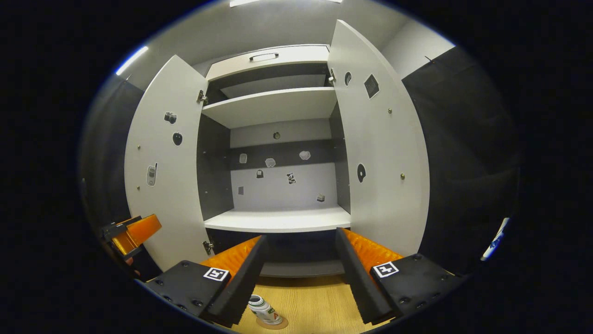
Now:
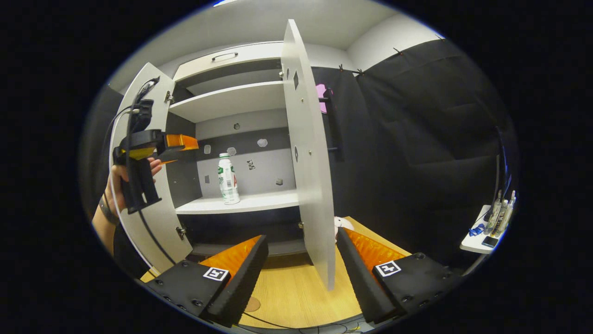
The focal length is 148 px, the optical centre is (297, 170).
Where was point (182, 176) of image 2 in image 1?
[213, 186]
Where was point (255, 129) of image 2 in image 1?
[297, 140]
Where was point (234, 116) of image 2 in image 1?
[274, 124]
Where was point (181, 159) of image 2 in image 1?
[214, 167]
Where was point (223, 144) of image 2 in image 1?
[261, 154]
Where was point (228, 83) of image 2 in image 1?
[267, 87]
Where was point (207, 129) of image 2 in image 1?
[243, 136]
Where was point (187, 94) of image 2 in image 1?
[222, 96]
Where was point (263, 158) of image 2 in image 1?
[304, 172]
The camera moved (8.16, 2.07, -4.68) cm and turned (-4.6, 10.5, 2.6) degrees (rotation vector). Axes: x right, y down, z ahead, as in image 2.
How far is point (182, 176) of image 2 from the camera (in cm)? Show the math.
Match in image 1: (213, 186)
Lens distortion: too large to triangulate
Depth ~ 50.8 cm
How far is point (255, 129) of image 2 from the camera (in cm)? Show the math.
Match in image 1: (297, 140)
Lens distortion: too large to triangulate
Depth ~ 71.7 cm
